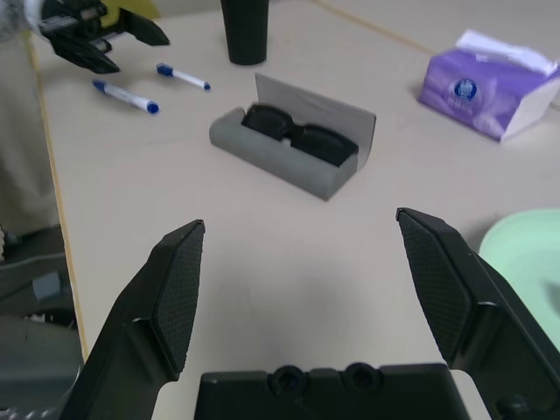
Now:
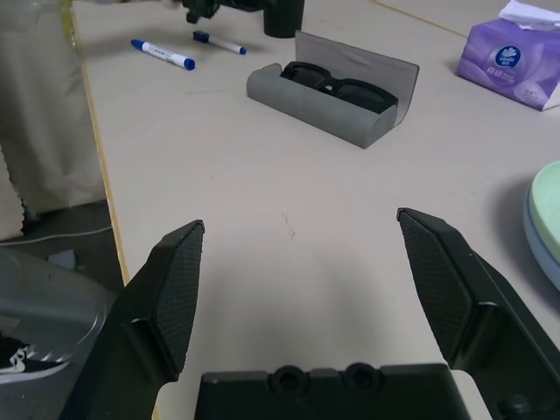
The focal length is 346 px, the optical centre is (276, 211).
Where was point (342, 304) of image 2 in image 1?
hidden
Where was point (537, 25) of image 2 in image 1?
[492, 56]
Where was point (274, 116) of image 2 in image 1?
[238, 167]
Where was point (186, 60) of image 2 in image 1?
[149, 104]
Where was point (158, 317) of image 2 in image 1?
on the gripper
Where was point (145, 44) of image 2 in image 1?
[107, 85]
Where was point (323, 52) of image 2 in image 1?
[284, 94]
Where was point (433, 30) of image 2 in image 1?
[399, 46]
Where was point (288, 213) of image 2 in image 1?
[250, 285]
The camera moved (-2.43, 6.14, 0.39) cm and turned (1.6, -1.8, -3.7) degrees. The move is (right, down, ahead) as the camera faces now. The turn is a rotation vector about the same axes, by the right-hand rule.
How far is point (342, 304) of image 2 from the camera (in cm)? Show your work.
Match in image 1: hidden, so can't triangulate
Depth by eye ≈ 20.1 cm
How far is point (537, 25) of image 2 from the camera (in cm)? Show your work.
Match in image 1: (492, 56)
Lens distortion: small
With the camera's turn undone = (492, 56) rotated by (-1.6, 1.8, 3.7) degrees = (514, 79)
Parallax in y = 79 - 25 = 54 px
Pixels from centre = 79 - 211 = -132 px
Depth = (focal length · move down - pixels from centre · move ahead) / parallax = (346 · 6.14 - (-132) · 0.39) / 54 = (2124.44 - (-51.48)) / 54 = 2175.92 / 54 = 40.3 cm
